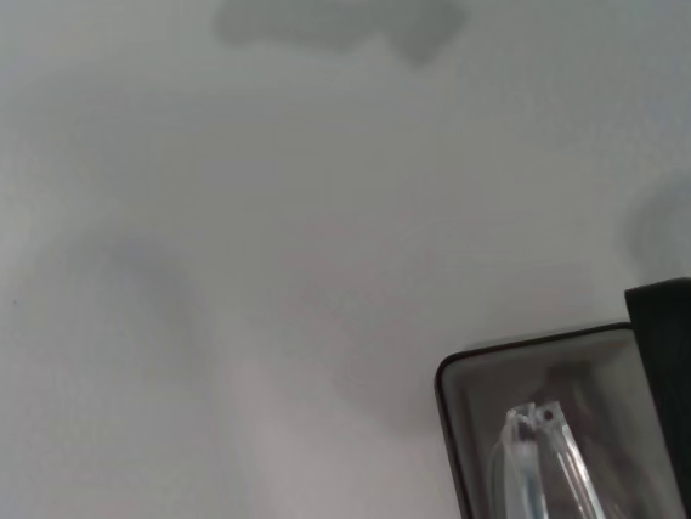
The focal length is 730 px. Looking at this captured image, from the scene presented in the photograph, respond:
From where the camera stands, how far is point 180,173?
0.926ft

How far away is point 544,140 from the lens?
0.865 feet

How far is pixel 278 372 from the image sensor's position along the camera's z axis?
257 millimetres

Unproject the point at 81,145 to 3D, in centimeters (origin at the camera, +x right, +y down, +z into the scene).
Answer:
(-10.2, -4.4, 29.2)

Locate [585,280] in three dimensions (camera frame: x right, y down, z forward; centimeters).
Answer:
(8.2, 0.7, 24.9)

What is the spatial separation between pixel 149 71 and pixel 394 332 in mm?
143

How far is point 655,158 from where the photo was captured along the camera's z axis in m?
0.26

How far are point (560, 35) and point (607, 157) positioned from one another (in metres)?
0.05

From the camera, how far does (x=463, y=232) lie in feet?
0.85

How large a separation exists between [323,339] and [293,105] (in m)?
0.09

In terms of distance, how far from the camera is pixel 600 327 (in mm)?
244

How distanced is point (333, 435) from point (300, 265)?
0.201ft

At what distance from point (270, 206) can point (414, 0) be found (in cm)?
9.8

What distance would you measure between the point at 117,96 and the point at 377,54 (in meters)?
0.10

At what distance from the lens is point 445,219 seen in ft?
0.86

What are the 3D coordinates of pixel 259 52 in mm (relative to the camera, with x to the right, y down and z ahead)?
(-33, -80, 291)

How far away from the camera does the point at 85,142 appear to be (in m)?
0.29

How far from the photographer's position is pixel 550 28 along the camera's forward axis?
0.28 metres
